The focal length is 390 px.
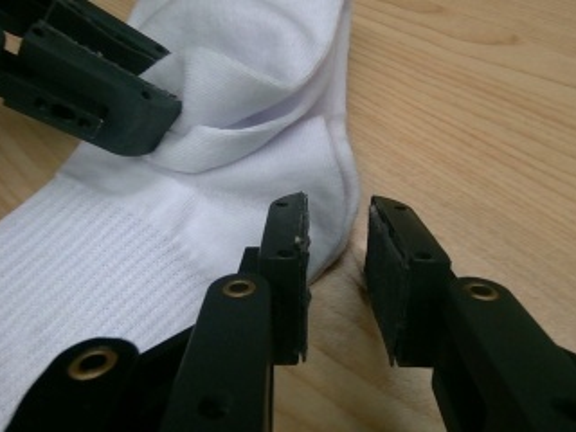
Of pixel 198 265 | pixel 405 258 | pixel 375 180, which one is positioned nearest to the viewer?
pixel 405 258

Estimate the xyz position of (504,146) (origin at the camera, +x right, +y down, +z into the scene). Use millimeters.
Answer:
(72, -23, 127)

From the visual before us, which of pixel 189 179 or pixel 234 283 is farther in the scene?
pixel 189 179

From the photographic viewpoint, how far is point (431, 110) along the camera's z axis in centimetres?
13.7

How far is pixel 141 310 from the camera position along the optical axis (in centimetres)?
11.0

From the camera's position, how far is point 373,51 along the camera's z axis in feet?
0.504

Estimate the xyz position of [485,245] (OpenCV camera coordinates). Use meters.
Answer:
(0.057, 0.009, 0.111)

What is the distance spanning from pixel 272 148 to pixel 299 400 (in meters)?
0.066

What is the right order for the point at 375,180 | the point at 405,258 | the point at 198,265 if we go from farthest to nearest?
the point at 375,180, the point at 198,265, the point at 405,258

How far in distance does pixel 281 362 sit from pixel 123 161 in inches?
3.58

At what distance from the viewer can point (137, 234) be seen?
4.76 inches

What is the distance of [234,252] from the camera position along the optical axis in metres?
0.103

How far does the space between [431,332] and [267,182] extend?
5.8 cm

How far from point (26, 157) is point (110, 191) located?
4.0 cm

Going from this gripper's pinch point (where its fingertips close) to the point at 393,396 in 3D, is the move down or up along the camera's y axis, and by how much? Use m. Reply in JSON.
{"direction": "down", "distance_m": 0.038}

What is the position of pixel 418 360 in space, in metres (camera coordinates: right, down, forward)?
(0.024, 0.027, 0.071)

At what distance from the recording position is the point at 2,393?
10.4 cm

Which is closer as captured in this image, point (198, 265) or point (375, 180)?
point (198, 265)

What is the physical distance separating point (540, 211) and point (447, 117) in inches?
1.73

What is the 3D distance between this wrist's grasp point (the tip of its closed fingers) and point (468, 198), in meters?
0.044

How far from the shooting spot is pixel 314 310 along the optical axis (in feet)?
0.351

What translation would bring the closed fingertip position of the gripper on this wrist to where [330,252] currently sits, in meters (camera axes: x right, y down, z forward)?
(-0.003, 0.003, -0.010)

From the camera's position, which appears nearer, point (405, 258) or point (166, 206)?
point (405, 258)

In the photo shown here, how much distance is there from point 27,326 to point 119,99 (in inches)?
2.69

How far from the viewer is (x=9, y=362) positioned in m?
0.107

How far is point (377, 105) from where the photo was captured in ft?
0.459

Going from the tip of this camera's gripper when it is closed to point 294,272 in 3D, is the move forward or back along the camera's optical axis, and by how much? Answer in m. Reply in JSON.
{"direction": "back", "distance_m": 0.043}
